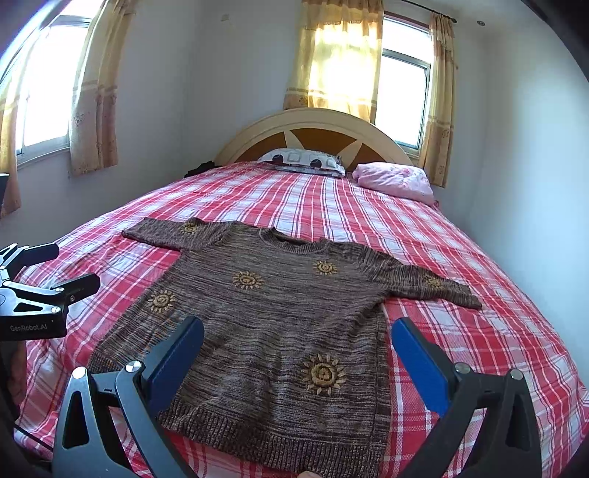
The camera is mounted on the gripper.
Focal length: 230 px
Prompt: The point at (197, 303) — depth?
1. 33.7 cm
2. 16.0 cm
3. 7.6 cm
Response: 1

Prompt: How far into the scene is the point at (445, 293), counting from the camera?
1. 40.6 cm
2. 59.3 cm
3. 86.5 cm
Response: 1

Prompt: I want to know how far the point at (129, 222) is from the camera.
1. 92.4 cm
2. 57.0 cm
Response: 2

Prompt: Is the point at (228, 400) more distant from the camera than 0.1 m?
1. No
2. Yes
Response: 2

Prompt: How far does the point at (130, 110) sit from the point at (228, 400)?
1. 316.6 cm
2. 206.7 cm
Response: 2

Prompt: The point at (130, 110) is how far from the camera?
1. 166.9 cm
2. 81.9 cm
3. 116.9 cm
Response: 3

